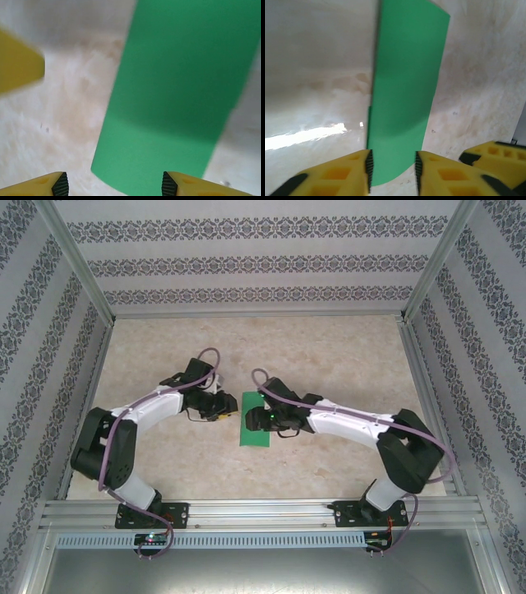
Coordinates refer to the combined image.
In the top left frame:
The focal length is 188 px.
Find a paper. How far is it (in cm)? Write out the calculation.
Pixel: (181, 93)
Opposite edges: (118, 73), (233, 107)
Size in the image = sqrt((233 - 118)^2 + (107 - 73)^2) = 120 px
Physical size: about 9.4 cm
Depth = focal length * physical size / size in the image = 188 * 9.4 / 120 = 14.7 cm
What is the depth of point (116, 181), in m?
0.176
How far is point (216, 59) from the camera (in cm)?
13.4
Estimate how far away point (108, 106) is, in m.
0.175
